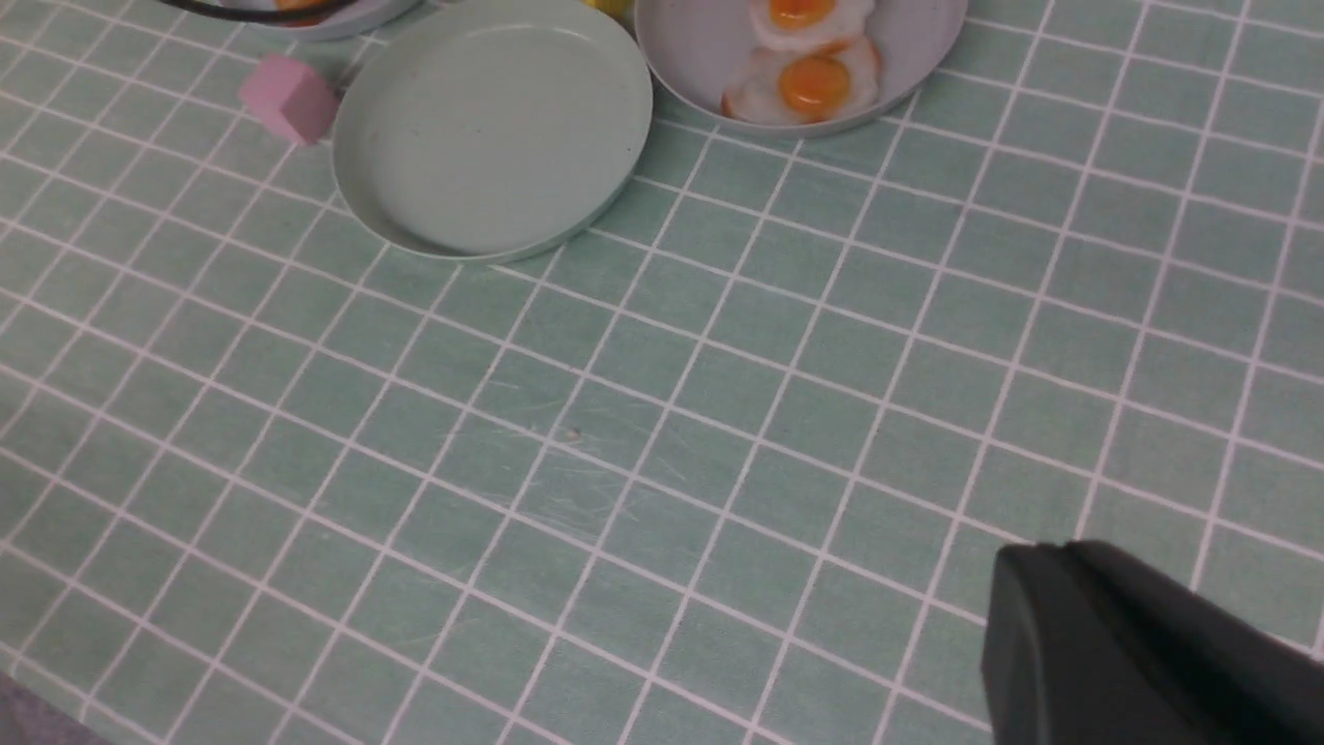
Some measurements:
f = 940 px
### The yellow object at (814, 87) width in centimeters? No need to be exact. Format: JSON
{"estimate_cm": 4}

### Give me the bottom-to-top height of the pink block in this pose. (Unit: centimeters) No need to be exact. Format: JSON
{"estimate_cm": 4}

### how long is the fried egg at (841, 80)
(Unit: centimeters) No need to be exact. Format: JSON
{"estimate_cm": 9}

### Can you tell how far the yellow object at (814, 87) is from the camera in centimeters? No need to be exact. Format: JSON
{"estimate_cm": 52}

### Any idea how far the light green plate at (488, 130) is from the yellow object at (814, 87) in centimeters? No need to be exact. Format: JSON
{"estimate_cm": 19}

